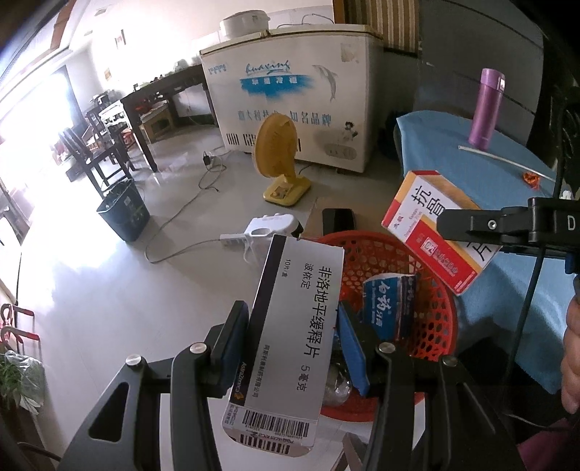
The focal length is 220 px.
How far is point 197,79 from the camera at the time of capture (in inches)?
62.51

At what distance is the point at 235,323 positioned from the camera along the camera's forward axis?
0.092 meters

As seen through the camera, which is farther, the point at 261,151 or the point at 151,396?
the point at 261,151

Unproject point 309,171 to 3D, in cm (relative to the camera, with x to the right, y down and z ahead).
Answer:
(11.9, -47.4, 131.3)

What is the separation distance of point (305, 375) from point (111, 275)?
1410mm

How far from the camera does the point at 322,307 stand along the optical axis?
0.110 metres

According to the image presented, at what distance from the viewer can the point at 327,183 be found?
4.017ft

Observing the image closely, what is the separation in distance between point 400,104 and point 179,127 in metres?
2.729

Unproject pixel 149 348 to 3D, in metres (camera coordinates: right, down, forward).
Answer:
(-0.599, 0.428, 0.737)

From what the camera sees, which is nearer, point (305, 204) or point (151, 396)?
point (151, 396)

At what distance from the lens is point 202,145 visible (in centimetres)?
187.0

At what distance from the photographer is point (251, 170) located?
4.656 ft

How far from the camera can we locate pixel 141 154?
2.085 metres

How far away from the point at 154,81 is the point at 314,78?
4.885 ft

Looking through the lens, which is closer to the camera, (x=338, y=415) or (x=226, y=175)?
(x=338, y=415)

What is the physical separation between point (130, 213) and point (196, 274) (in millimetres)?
622

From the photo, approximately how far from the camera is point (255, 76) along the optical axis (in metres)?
0.975

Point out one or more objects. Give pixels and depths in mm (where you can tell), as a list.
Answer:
- white medicine box [290, 337]: 101 mm
- white strip [486, 154]
- purple flask [486, 109]
